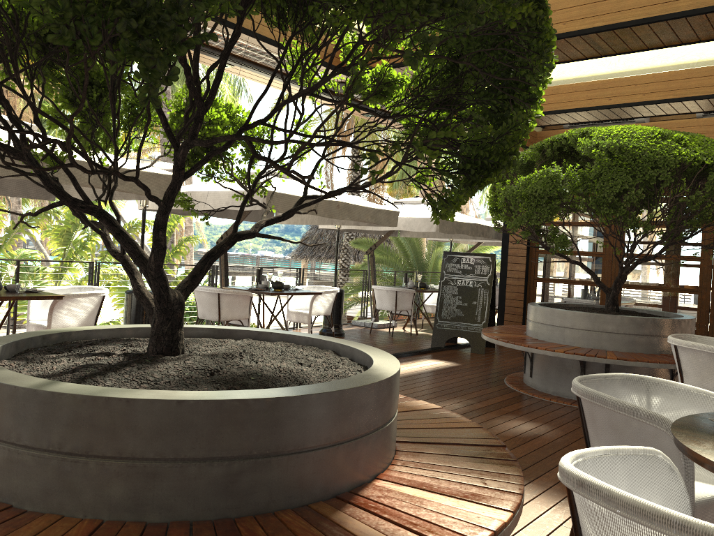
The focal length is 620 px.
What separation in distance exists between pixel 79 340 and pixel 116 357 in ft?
2.21

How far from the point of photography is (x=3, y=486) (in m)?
1.71

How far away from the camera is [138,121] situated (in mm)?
3465

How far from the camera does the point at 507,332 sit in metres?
6.65

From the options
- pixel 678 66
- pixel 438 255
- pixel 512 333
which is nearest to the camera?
pixel 512 333

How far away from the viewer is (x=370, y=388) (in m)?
2.02

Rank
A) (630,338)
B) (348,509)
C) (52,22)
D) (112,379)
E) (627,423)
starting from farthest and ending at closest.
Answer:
(630,338) > (627,423) > (112,379) > (348,509) > (52,22)

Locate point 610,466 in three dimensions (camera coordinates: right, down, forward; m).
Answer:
(0.70, 0.58, 1.72)

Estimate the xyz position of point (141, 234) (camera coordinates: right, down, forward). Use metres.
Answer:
(-2.40, -0.25, 6.90)

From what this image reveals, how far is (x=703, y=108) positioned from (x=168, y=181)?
536cm

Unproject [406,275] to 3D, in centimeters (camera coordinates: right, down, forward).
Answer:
(85, 33, 1064)

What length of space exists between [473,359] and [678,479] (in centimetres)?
629

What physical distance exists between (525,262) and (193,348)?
818cm

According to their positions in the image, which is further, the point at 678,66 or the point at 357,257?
the point at 357,257

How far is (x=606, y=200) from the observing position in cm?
516

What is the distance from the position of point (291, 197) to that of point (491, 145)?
177 inches

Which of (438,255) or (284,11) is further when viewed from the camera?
(438,255)

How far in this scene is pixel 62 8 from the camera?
1.12m

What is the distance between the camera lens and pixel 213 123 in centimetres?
347

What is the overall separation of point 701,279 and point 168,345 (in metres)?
8.18

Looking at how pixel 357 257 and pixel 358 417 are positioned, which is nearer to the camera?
pixel 358 417

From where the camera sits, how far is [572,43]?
186 inches

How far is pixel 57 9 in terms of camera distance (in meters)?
1.12
